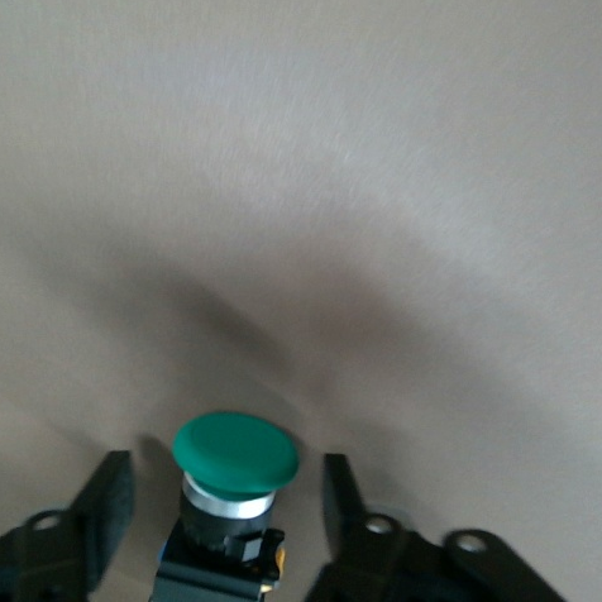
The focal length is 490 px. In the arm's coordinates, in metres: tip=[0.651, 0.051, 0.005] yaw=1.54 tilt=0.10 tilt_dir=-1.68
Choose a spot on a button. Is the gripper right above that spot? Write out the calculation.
Button: at (234, 469)
Going straight down, the gripper lands at: (230, 478)
Error right in the image: about 0.005 m
Error up in the image: about 0.012 m
Image right, in the arm's axes = (cos(yaw), sin(yaw)) = (cos(1.54), sin(1.54)) = (0.031, 1.000)
Image up, in the arm's axes = (-sin(yaw), cos(yaw)) = (-1.000, 0.031)
Move = error right * image right + error up * image up = 0.005 * (0.031, 1.000) + 0.012 * (-1.000, 0.031) = (-0.012, 0.005) m
New position = tip + move = (0.651, 0.051) + (-0.012, 0.005) = (0.639, 0.056) m
Length of the move = sqrt((-0.012)^2 + 0.005^2) = 0.013 m
Lined up (within 0.02 m)? 0.013 < 0.02, so yes
